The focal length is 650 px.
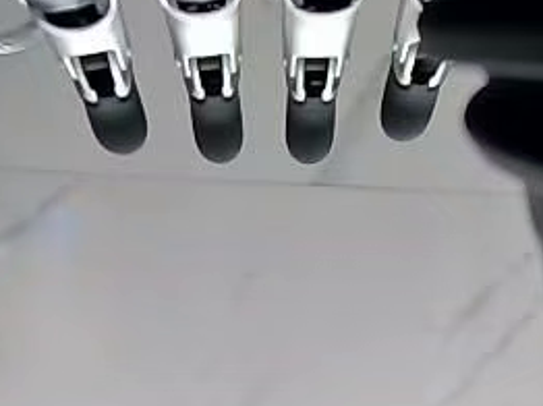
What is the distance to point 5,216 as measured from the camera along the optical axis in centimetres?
84.4

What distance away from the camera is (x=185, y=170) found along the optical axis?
3.085 ft

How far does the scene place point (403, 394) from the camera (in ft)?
3.60

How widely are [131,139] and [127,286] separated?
0.76m

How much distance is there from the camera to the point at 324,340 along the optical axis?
1.03 metres

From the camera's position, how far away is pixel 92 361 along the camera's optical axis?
2.901 feet

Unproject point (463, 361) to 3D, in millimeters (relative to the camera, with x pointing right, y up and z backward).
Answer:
(354, -288, -1151)

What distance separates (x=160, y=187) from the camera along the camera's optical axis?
3.034ft

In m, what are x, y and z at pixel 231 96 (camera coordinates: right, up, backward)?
(-0.009, 0.022, -0.153)

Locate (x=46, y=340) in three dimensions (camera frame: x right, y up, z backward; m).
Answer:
(-0.302, -0.184, -0.861)

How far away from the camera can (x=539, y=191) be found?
75mm

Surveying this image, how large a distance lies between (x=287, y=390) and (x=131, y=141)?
2.907 feet

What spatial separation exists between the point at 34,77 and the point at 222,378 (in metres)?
0.47

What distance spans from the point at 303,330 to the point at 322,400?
0.13 meters

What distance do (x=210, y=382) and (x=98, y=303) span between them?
0.669 feet

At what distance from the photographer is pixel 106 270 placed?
89.4 cm

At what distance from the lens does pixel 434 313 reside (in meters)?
1.12
